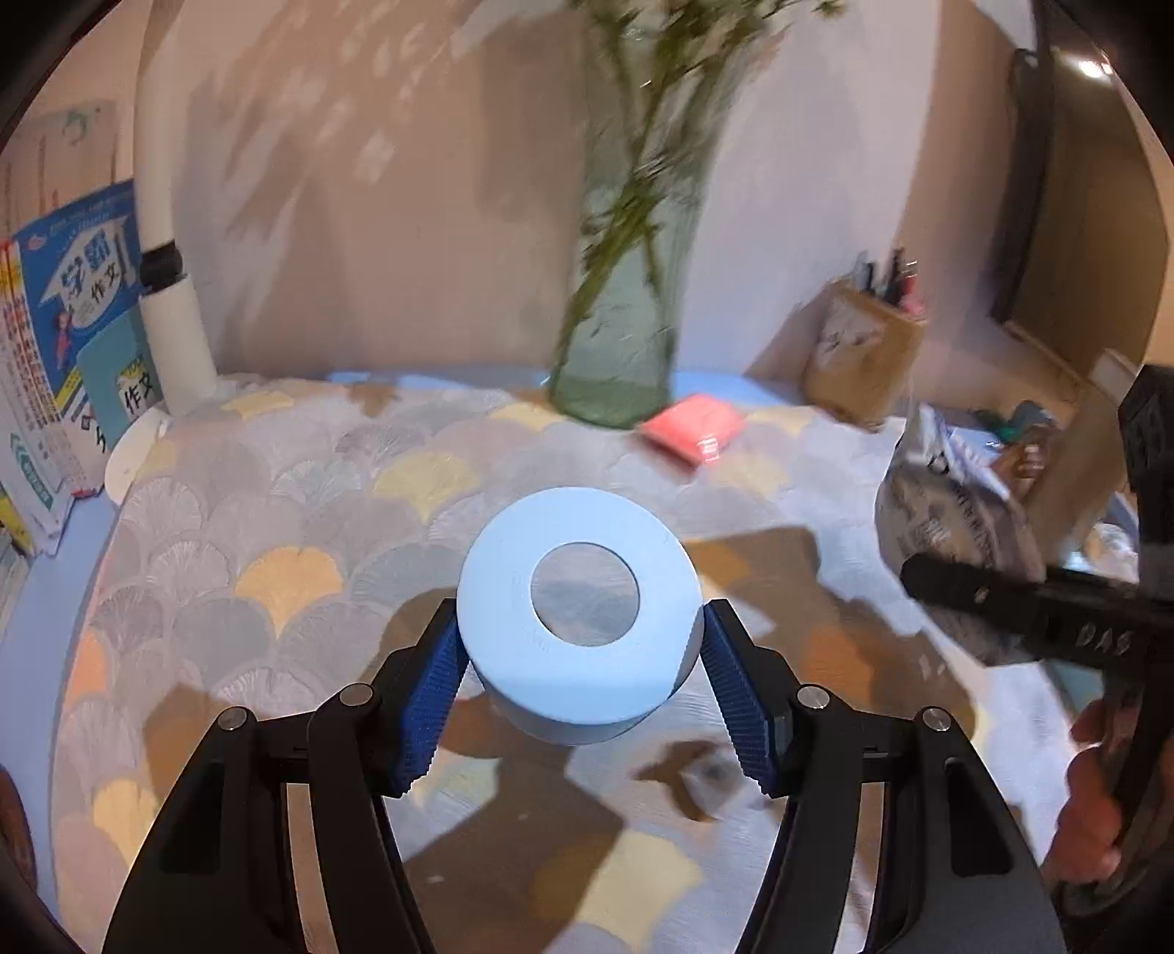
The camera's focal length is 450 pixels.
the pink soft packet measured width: 41 mm
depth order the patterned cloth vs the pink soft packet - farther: the pink soft packet
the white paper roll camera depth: 178 mm
